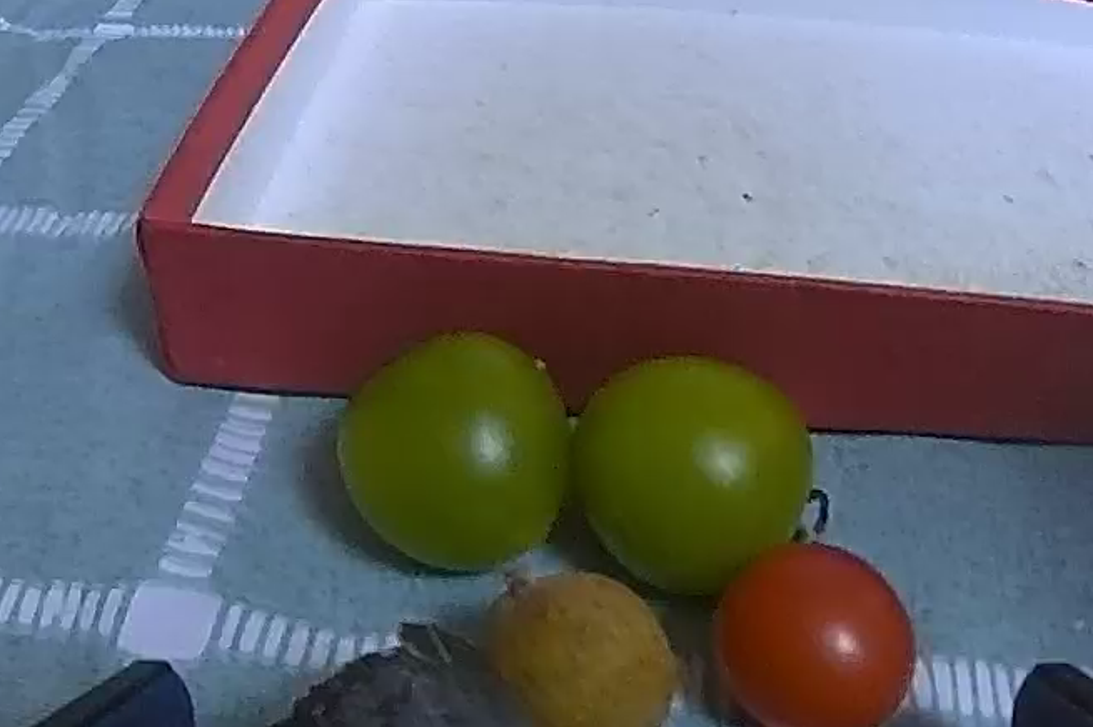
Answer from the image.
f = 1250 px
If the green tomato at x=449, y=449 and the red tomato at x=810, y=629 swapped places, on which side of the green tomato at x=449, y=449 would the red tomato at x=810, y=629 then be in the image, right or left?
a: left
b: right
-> a
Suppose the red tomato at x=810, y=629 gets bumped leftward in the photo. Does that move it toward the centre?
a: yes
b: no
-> a
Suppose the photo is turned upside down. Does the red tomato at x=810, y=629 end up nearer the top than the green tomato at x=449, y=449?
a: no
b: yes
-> b
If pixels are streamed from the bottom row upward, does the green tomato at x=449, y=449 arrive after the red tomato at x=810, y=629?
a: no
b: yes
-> b
